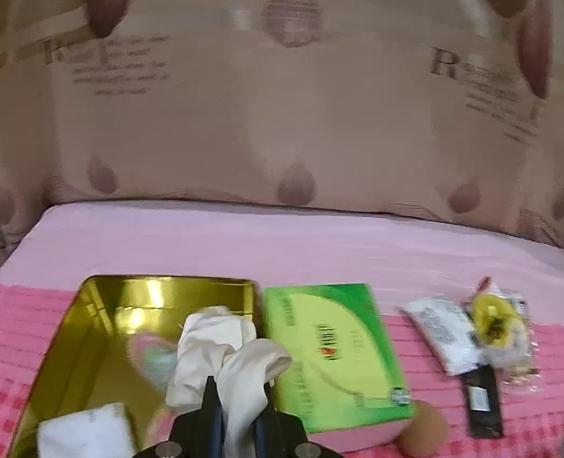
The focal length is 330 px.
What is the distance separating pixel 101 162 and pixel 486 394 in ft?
1.899

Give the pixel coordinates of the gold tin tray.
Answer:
(65, 346)

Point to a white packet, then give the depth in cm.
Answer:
(441, 330), 29.5 cm

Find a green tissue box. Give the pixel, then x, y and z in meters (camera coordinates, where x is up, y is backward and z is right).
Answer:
[331, 351], at (-0.084, -0.218, 0.036)

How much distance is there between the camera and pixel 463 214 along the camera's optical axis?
1.627 feet

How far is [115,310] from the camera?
30.4 cm

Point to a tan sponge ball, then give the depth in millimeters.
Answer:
(422, 429), 199 millimeters

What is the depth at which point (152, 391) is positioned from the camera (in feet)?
0.786

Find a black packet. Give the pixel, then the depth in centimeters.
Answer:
(484, 405), 23.4 centimeters

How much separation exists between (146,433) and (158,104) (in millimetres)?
405

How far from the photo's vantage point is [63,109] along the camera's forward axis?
0.409 metres

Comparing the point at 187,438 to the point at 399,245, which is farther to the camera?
the point at 399,245

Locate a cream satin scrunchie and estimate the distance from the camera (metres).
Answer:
(226, 357), 0.116 metres

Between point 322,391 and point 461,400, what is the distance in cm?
17.0

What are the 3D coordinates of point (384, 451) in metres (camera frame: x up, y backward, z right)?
(-0.171, -0.212, 0.089)

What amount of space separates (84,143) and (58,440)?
42.7 cm

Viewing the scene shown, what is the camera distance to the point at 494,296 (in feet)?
0.972

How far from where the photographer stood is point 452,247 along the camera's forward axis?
458mm

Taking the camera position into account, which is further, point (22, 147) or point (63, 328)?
point (22, 147)

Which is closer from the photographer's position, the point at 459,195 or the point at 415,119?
the point at 415,119

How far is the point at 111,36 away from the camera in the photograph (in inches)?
13.99

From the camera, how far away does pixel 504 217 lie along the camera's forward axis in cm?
48.7

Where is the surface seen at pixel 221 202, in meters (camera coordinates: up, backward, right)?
(0.042, -0.496, -0.091)
